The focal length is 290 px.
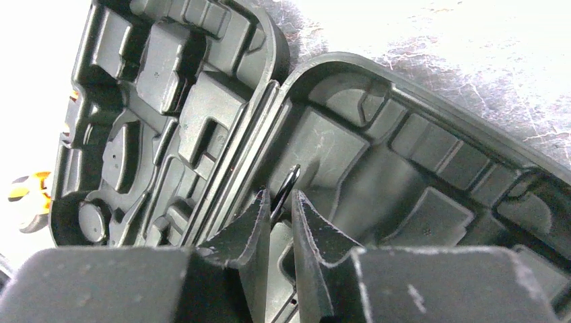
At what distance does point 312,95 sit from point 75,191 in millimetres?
219

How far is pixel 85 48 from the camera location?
0.645 ft

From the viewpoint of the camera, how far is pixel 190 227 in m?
0.18

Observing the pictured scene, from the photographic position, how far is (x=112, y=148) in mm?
222

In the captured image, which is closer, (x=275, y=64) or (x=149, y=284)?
(x=149, y=284)

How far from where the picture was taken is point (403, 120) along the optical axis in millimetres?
136

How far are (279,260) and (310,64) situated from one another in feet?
0.34

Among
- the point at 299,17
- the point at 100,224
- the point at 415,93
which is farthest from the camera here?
the point at 100,224

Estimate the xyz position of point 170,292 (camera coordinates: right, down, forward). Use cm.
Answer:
(-1.2, 1.4, 3.1)

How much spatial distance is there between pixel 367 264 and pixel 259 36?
0.16 meters

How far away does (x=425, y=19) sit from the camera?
0.446ft

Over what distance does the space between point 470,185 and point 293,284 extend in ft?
0.33

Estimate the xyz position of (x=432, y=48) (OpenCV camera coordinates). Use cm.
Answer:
(7.0, -5.4, 13.6)

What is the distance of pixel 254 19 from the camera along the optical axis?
0.16 m

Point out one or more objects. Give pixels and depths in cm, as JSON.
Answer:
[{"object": "thin dark metal rod", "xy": [288, 185], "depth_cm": 15.4}]

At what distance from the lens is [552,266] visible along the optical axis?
0.11 m

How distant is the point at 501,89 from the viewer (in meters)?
0.13
